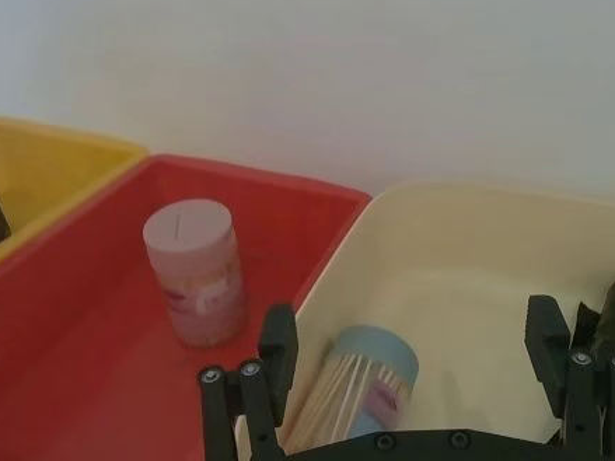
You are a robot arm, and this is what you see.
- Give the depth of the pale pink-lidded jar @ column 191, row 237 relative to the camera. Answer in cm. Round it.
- 30 centimeters
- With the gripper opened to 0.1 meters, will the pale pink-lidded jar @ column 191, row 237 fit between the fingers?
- yep
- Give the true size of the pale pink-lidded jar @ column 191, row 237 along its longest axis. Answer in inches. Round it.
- 4 inches
